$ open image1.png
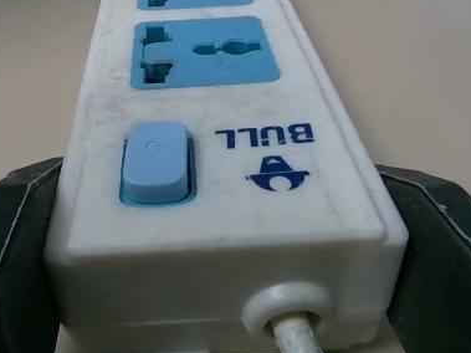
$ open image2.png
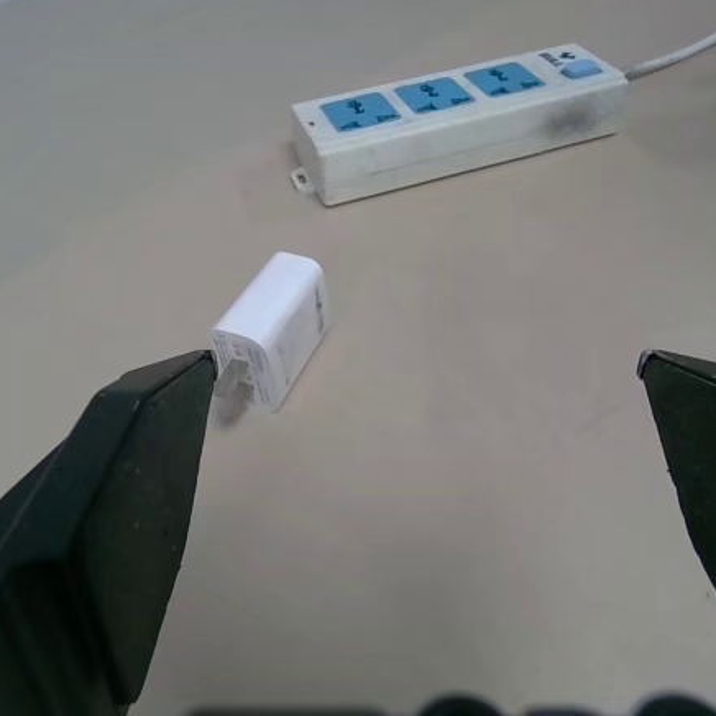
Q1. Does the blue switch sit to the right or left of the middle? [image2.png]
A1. Right.

